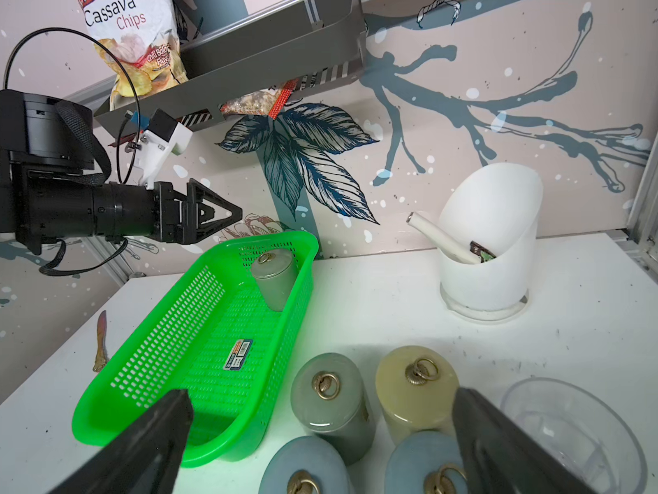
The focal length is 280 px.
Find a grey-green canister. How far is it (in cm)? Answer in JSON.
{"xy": [330, 404], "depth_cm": 27.3}
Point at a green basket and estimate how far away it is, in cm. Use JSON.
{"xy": [212, 311], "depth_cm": 56.3}
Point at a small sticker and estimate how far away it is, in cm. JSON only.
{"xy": [234, 362], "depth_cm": 45.9}
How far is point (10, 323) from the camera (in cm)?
61.7
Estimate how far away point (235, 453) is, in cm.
31.9
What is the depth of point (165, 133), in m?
0.337
